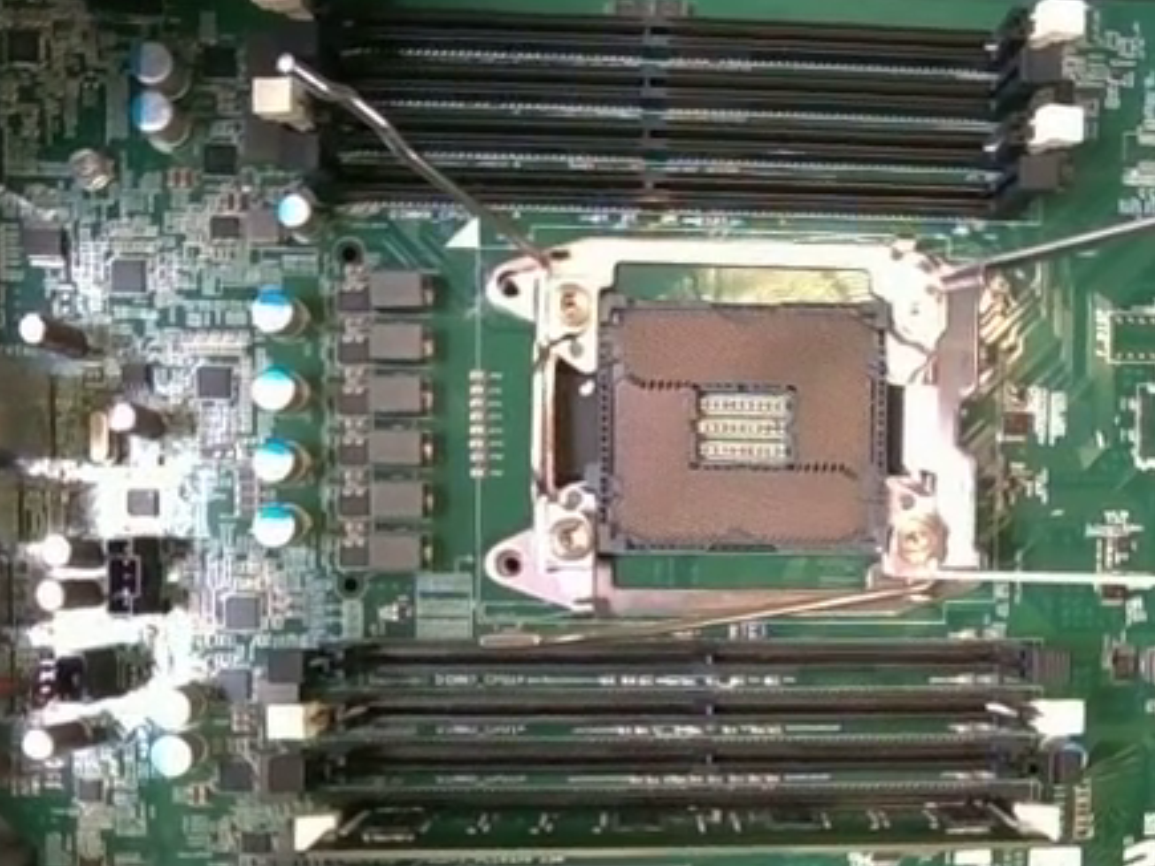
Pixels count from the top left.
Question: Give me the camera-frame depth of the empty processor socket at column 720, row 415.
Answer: 21.6 centimetres.

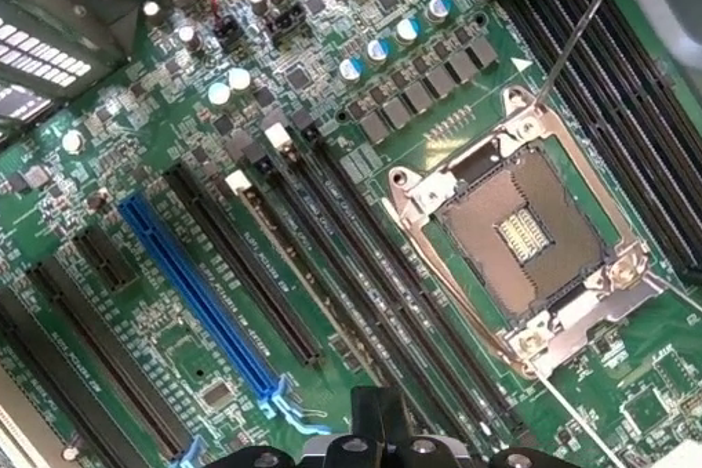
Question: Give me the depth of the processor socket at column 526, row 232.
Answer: 21.8 centimetres.

